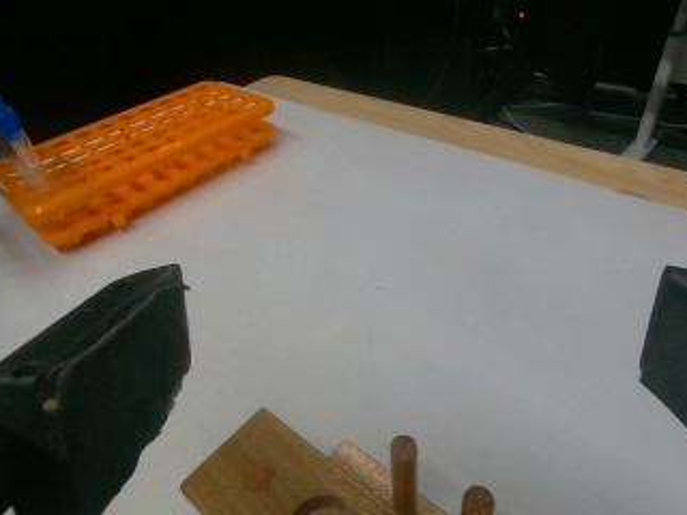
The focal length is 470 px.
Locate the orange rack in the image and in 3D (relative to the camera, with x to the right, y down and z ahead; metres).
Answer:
(142,134), at (-0.187, -0.115, 0.444)

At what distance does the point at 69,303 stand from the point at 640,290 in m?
0.392

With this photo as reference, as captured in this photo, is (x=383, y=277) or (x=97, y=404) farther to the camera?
(x=383, y=277)

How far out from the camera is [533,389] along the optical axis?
0.812ft

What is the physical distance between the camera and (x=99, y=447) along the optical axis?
6.4 cm

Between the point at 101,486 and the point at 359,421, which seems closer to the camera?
the point at 101,486

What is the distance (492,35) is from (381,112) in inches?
56.52

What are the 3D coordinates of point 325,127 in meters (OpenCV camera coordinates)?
(-0.020, -0.145, 0.523)

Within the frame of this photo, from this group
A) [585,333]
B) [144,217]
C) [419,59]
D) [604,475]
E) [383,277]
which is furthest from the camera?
[419,59]

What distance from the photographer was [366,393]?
259 mm

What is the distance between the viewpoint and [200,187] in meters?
0.450

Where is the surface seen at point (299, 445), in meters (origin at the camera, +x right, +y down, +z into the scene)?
(-0.014, 0.060, 0.151)

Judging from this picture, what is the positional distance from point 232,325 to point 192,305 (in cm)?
3.9

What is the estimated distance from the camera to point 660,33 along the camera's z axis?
160.0 centimetres

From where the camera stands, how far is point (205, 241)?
15.12 inches

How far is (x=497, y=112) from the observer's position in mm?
1891

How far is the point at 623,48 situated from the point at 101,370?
2.143 meters

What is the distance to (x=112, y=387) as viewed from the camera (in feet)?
0.216
